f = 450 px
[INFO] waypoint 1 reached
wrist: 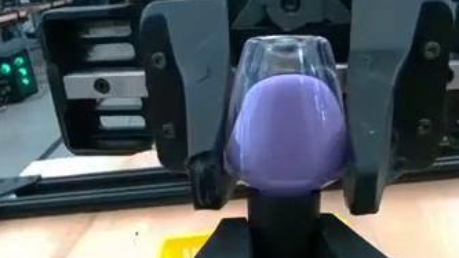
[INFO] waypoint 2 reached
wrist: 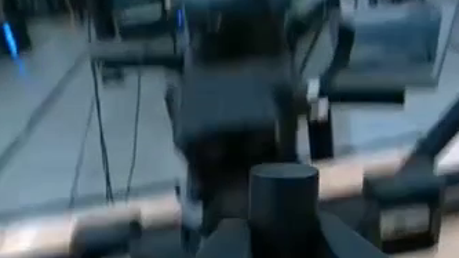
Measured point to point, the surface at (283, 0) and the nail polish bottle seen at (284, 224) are 7 in apart.
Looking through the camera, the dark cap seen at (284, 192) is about 4 in away.
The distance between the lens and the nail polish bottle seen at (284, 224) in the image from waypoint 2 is 4 in.
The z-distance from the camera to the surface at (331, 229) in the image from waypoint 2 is 4 in.
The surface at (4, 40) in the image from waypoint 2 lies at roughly 204 in from the camera.
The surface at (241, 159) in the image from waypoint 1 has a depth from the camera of 3 in.
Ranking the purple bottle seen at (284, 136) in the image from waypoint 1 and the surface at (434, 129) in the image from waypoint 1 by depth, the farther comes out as the surface at (434, 129) in the image from waypoint 1.
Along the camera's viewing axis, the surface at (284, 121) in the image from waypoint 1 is 3 in out.
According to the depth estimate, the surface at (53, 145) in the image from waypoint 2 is 122 in from the camera.
